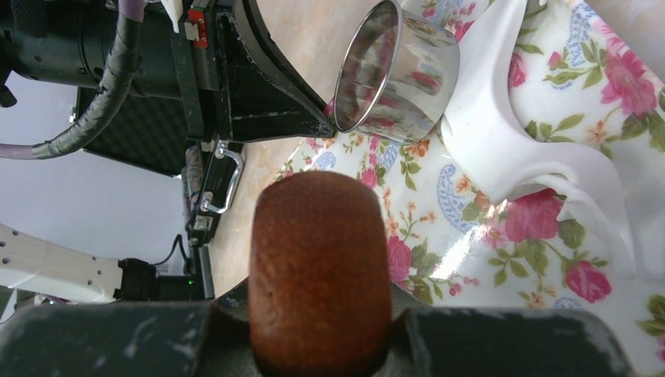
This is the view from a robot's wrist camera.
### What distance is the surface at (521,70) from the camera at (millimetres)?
144

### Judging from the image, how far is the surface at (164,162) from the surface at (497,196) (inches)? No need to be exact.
28

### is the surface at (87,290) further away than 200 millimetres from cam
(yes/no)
yes

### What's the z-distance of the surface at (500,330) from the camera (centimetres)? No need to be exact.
3

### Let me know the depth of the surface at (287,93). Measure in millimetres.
228

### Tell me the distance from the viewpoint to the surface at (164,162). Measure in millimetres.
707

